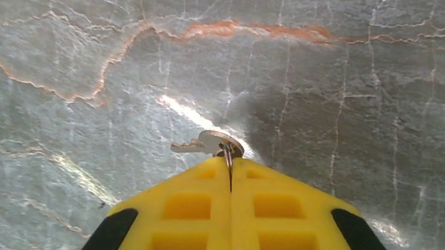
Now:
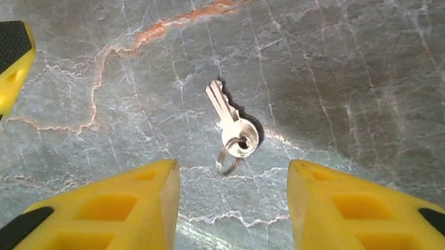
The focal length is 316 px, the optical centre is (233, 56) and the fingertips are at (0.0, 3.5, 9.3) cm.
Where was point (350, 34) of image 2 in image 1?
out of view
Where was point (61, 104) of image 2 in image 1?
[56, 62]
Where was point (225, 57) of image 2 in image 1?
[299, 89]
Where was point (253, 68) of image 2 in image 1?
[329, 113]
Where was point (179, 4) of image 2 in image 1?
[263, 12]
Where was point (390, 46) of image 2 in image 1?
out of view
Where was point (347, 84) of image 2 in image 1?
[431, 167]
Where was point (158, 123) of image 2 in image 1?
[183, 127]
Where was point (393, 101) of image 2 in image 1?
out of view
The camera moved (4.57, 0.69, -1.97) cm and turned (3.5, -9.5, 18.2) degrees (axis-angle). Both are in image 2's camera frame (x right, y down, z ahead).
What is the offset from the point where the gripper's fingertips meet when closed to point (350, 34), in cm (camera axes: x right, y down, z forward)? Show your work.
In image 1: out of view, so can't triangulate
Depth by eye: about 9.7 cm
Right of the camera = (x - centre x) * depth / focal length = (350 - 233) * 9.7 / 316 = 3.6 cm
Down from the camera = (y - centre y) * depth / focal length = (34 - 56) * 9.7 / 316 = -0.7 cm
From the fingertips = (right, down, depth) - fingertips = (3.6, -0.7, 9.7) - (0.0, 3.5, 9.3) = (3.6, -4.2, 0.4) cm
Between the fingers? no
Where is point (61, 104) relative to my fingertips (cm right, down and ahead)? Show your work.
In image 1: (56, 62)
Lens distortion: small
Corrected for the turn = (56, 62) rotated by (-3.5, 9.5, -18.2) degrees = (130, 124)
Disparity in x = 130 - 61 = 69 px
Pixels from centre = 130 - 233 = -103 px
Depth = (focal length * move right - pixels from centre * move ahead) / disparity = (316 * 4.57 - (-103) * (-1.97)) / 69 = (1444.12 - 202.91) / 69 = 1241.21 / 69 = 18.0 cm
Right of the camera = (x - centre x) * depth / focal length = (61 - 233) * 18.0 / 316 = -9.8 cm
Down from the camera = (y - centre y) * depth / focal length = (104 - 56) * 18.0 / 316 = 2.7 cm
From the fingertips = (right, down, depth) - fingertips = (-9.8, 2.7, 18.0) - (0.0, 3.5, 9.3) = (-9.8, -0.8, 8.7) cm
Between the fingers? no
